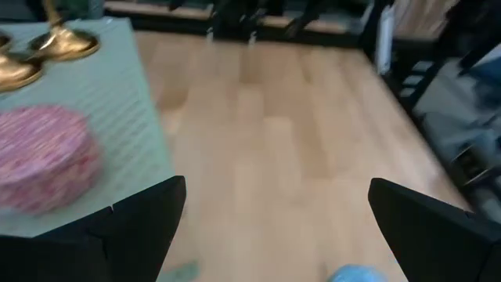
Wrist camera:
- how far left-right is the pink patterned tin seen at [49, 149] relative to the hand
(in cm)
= left 11.9
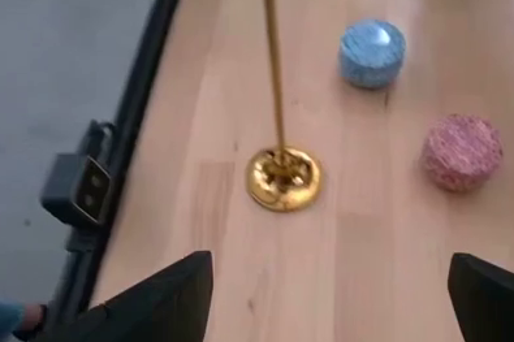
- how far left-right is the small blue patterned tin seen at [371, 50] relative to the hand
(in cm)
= right 5.8
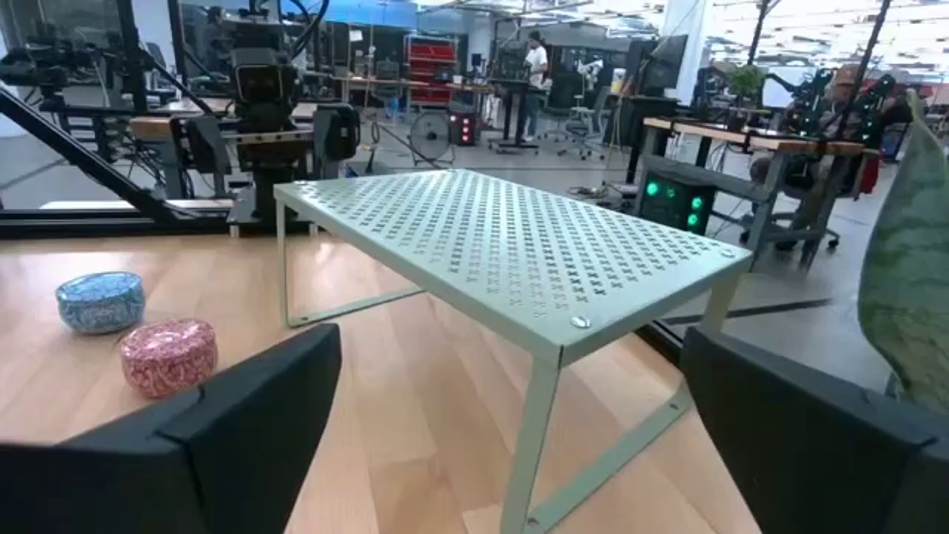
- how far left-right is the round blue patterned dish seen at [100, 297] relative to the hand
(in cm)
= left 33.2
